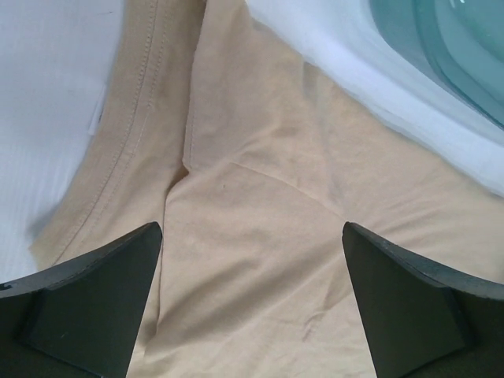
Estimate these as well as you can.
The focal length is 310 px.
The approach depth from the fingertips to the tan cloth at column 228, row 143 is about 3.0in.
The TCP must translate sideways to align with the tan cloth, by 0.5in to the left.
